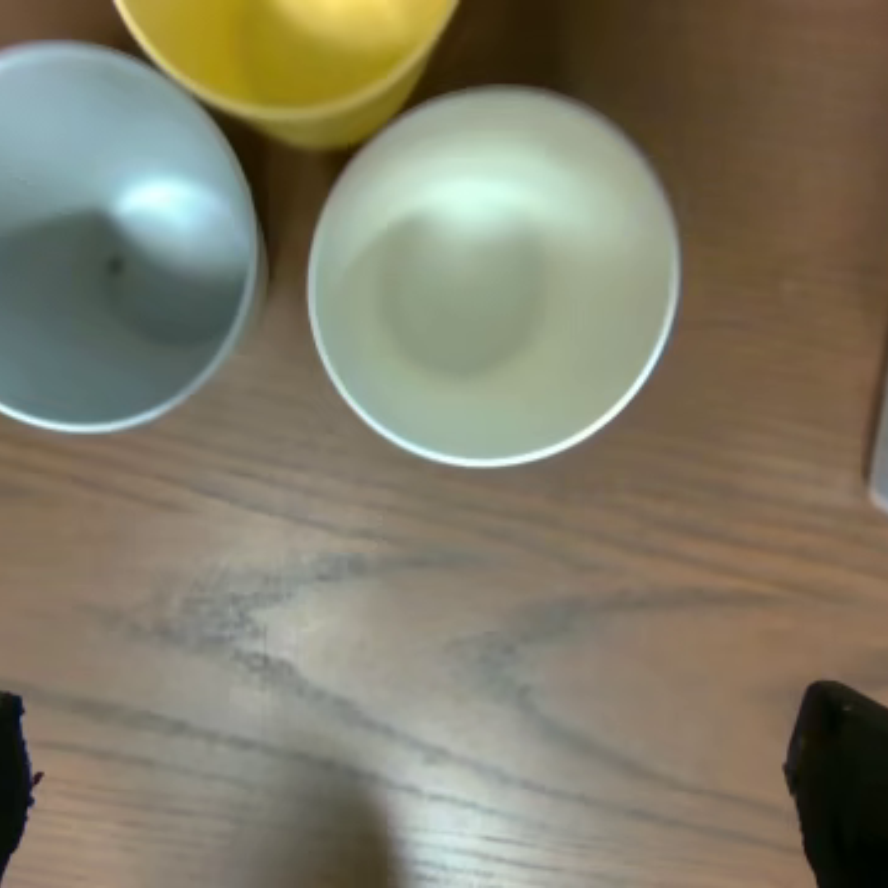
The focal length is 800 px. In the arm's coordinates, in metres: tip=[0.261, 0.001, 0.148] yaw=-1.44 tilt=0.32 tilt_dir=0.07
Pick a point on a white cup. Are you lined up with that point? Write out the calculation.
White cup: at (494, 250)
Going straight down, the gripper lands at: (379, 481)
Offset right in the image ≈ 0.035 m
Offset up in the image ≈ 0.072 m
Image right, in the arm's axes = (cos(yaw), sin(yaw)) = (cos(-1.44), sin(-1.44)) = (0.130, -0.991)
Image up, in the arm's axes = (-sin(yaw), cos(yaw)) = (0.991, 0.130)
Move = offset right × image right + offset up × image up = 0.035 × (0.130, -0.991) + 0.072 × (0.991, 0.130) = (0.076, -0.025) m
New position = tip + move = (0.261, 0.001) + (0.076, -0.025) = (0.337, -0.024) m
Length of the move = √(0.076² + (-0.025)²) = 0.080 m
Lined up (within 0.02 m)? 0.080 ≥ 0.02, so no
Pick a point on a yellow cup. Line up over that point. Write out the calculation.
Yellow cup: at (307, 65)
Going straight down, the gripper lands at: (379, 481)
Offset right in the image ≈ -0.023 m
Offset up in the image ≈ 0.127 m
Image right, in the arm's axes = (cos(yaw), sin(yaw)) = (cos(-1.44), sin(-1.44)) = (0.130, -0.991)
Image up, in the arm's axes = (-sin(yaw), cos(yaw)) = (0.991, 0.130)
Move = offset right × image right + offset up × image up = -0.023 × (0.130, -0.991) + 0.127 × (0.991, 0.130) = (0.123, 0.039) m
New position = tip + move = (0.261, 0.001) + (0.123, 0.039) = (0.384, 0.040) m
Length of the move = √(0.123² + 0.039²) = 0.129 m
Lined up before moving (within 0.02 m)? 0.129 ≥ 0.02, so no
